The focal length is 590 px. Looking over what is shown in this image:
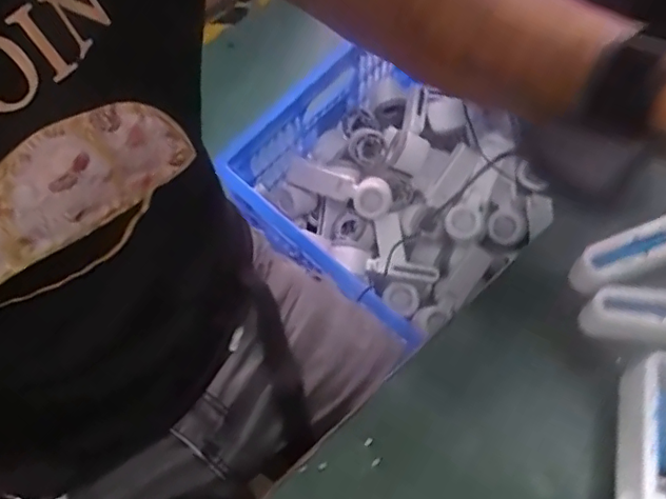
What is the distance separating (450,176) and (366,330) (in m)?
0.414

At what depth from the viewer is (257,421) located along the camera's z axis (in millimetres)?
508

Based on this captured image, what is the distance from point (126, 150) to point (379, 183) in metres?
0.595

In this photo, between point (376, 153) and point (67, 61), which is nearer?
point (67, 61)

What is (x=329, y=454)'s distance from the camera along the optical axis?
36.4 centimetres

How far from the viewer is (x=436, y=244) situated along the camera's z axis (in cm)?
88.4

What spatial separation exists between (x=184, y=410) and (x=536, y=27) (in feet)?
1.193

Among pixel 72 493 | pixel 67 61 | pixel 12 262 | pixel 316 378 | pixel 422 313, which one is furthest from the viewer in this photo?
pixel 422 313

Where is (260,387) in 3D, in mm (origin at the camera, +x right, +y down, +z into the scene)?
(-62, 119, 504)

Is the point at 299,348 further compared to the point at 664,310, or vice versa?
the point at 299,348

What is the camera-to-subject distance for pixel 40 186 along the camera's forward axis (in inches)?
10.97

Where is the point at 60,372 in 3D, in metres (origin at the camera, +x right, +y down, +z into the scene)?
(-0.188, 0.085, 0.406)

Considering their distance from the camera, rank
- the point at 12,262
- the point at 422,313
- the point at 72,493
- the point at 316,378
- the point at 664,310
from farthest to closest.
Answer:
the point at 422,313, the point at 316,378, the point at 72,493, the point at 664,310, the point at 12,262

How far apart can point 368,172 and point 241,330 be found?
0.451 m

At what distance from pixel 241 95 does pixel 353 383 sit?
331 mm

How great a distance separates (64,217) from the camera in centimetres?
30.2

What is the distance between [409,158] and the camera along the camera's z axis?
888 millimetres

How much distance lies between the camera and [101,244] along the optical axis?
0.350 meters

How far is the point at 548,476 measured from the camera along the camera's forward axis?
356mm

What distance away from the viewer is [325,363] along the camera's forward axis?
542 mm

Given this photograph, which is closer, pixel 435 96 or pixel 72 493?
pixel 72 493

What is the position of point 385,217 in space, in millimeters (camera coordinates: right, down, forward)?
(79, -49, 890)

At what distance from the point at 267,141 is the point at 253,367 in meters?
0.434
